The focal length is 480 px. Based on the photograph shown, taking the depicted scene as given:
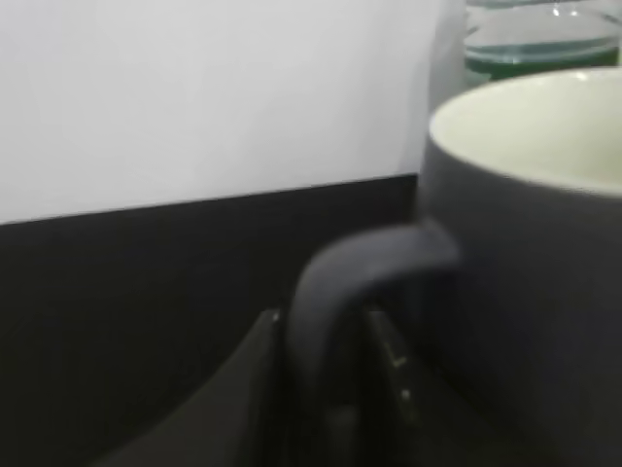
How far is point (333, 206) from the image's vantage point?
25.9 centimetres

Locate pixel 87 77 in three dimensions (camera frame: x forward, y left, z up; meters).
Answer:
(0.271, 0.126, 0.079)

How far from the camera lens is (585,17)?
177mm

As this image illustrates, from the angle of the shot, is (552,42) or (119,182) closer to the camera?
(552,42)

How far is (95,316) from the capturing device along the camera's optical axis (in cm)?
20.3

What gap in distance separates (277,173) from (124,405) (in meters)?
0.17

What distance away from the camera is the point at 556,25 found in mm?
177

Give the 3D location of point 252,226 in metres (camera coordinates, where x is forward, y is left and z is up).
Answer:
(0.252, 0.031, -0.005)

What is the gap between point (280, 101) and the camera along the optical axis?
276mm

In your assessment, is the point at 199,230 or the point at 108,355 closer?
the point at 108,355

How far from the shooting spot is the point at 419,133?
283 millimetres

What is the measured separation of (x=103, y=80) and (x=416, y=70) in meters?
0.18

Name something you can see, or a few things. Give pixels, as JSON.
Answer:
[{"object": "handle", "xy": [360, 277]}]

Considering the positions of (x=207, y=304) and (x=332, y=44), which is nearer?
(x=207, y=304)

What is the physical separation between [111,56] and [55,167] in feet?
0.27

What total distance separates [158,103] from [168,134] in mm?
19

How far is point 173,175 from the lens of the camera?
299 mm

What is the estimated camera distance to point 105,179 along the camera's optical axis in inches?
11.84
